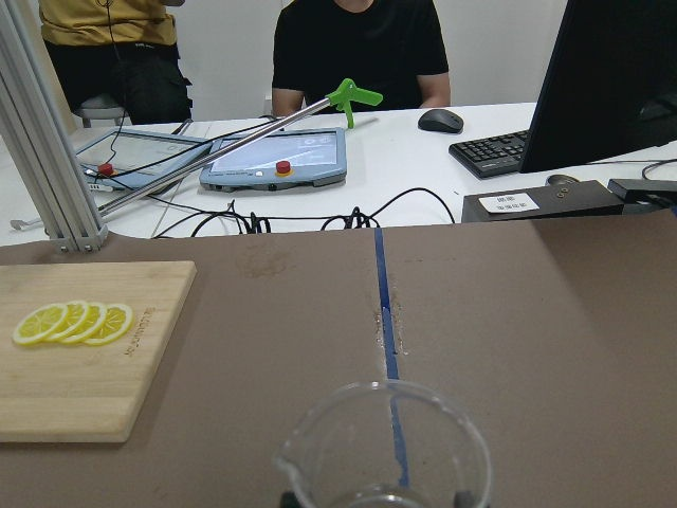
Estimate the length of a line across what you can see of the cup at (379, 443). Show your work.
Real size ≈ 16.8 cm
Edges: (284, 443), (485, 443)
Size in the image = 485 − 284 = 201 px
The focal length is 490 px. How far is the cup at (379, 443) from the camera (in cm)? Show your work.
Depth = focal length × real size ÷ size in the image = 490 × 16.8 ÷ 201 = 41.0 cm
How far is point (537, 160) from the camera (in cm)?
68.6
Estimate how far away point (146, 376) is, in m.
0.469
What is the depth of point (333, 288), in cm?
57.7
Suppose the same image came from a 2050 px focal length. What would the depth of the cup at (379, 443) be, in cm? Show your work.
Depth = focal length × real size ÷ size in the image = 2050 × 16.8 ÷ 201 = 171.3 cm
